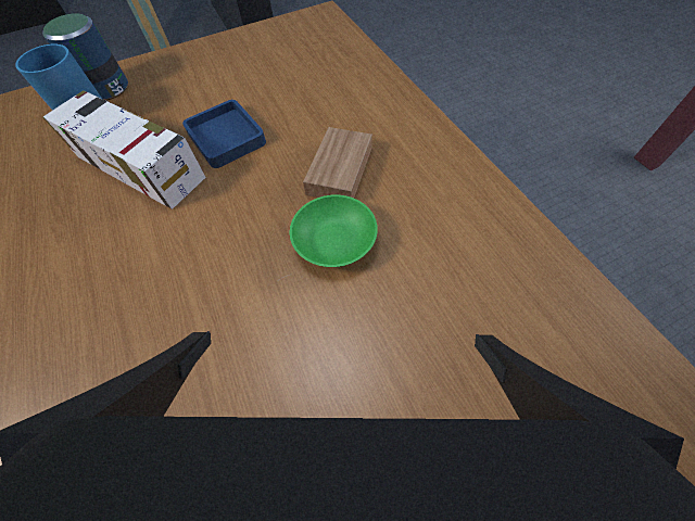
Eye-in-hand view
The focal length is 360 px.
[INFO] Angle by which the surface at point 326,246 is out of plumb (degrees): 90°
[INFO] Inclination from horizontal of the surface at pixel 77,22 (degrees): 0°
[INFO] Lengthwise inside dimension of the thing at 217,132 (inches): 3.8 inches
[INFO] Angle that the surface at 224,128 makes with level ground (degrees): 0°
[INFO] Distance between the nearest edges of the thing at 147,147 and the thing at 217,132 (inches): 0.8 inches
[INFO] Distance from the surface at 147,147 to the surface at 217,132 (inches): 5.4 inches
